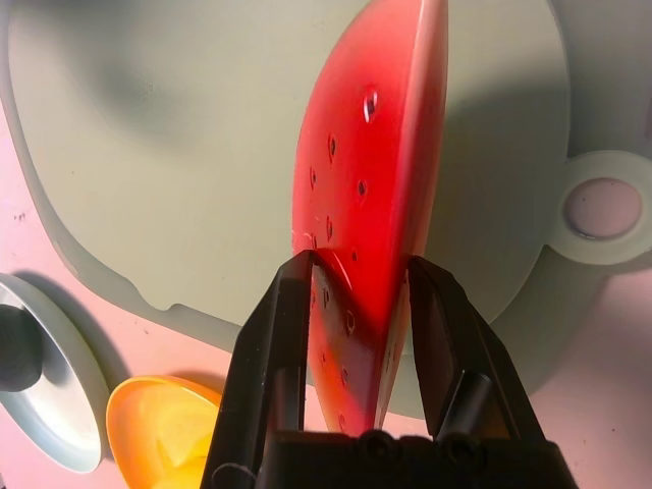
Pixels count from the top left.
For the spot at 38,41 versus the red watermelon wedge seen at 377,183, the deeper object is the spot at 38,41.
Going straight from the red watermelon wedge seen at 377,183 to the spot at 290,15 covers 10.3 cm.
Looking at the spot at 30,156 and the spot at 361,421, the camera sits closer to the spot at 361,421.
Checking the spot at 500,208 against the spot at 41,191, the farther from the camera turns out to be the spot at 41,191.
